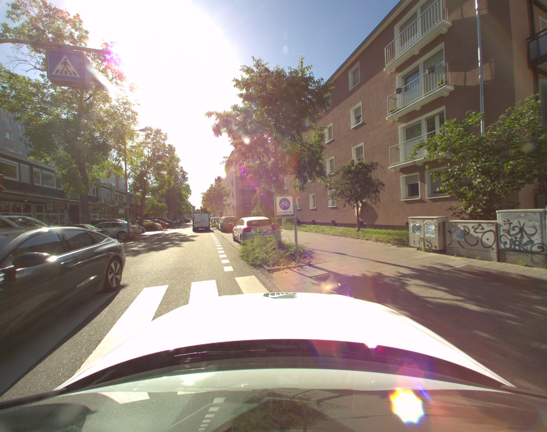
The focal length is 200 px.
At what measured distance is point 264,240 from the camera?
8.16 meters

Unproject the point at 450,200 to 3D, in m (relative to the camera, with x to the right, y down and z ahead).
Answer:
(7.92, -0.67, 9.37)

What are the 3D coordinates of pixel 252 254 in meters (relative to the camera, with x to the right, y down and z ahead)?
(-0.83, 1.33, 6.91)

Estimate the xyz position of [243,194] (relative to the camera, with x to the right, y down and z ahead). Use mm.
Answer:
(-7226, -4278, 44084)

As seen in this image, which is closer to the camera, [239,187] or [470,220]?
[470,220]

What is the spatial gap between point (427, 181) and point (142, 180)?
29052 millimetres

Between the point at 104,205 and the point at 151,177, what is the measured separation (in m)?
6.67

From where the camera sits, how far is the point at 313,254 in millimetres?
7363

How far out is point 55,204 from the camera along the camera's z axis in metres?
19.8

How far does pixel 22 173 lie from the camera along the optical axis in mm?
17300

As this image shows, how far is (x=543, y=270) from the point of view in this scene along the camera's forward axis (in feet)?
14.2

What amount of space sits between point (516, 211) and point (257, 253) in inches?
370

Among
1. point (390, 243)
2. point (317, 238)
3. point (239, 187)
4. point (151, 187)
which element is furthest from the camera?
point (239, 187)

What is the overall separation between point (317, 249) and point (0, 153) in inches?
956

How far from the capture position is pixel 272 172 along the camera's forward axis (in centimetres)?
719

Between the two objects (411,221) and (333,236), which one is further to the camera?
(333,236)

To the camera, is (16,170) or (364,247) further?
(16,170)

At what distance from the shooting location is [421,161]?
10218 mm

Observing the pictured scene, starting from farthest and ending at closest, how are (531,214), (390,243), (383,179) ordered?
(383,179) → (390,243) → (531,214)

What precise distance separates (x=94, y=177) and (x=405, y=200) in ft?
68.9

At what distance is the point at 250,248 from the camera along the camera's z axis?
294 inches

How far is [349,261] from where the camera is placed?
20.1 ft

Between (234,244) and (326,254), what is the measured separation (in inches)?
208
